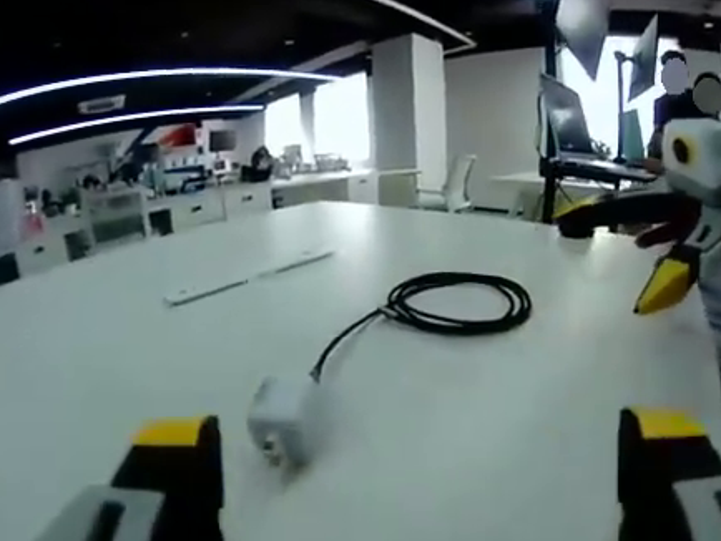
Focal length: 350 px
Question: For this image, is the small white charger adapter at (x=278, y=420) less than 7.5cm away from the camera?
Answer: No.

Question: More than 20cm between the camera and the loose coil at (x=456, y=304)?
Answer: Yes.

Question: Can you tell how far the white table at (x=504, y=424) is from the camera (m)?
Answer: Around 0.203m.

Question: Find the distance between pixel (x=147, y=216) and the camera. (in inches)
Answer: Around 74.0in.

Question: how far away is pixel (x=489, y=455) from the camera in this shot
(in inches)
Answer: Around 7.1in.

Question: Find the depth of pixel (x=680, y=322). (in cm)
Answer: Around 26.3cm.

